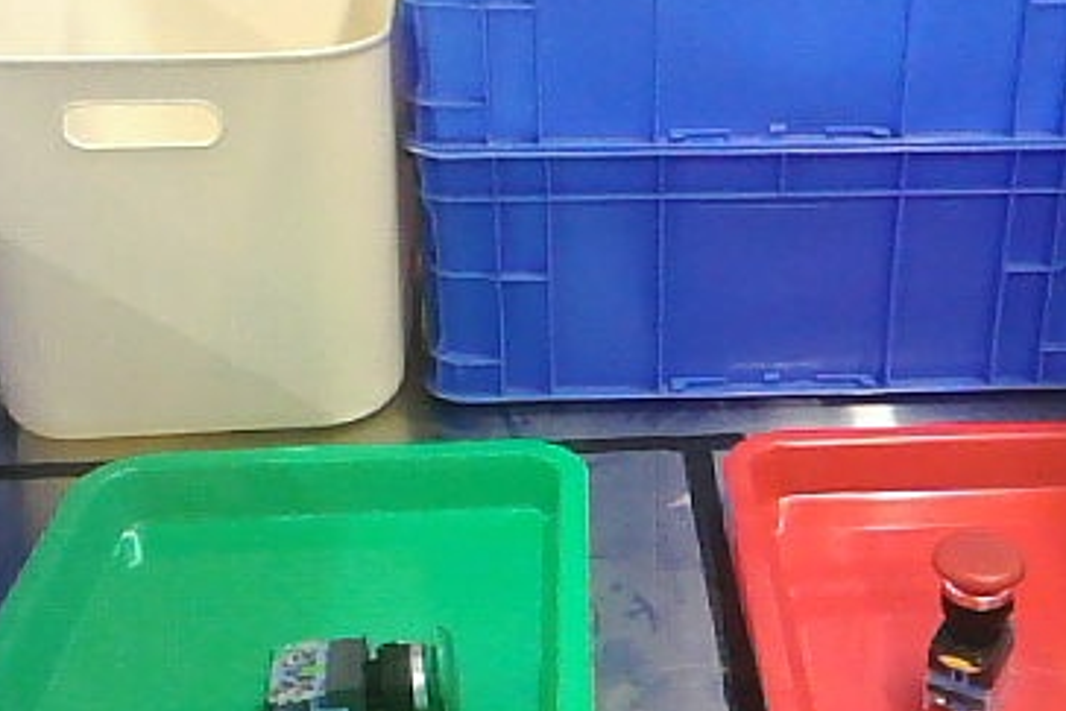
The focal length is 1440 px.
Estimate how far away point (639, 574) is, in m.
0.724
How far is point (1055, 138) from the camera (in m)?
0.812
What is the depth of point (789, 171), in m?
0.817
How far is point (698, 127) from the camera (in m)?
0.806
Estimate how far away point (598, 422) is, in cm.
87.2
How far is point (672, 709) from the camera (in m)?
0.639
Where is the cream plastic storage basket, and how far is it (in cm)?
(171, 165), 75.3 cm
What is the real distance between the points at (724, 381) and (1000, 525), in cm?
19.2
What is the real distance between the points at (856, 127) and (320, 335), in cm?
32.1
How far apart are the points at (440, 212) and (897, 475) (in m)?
0.296
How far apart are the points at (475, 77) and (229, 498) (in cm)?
26.1
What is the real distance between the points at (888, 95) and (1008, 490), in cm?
22.7
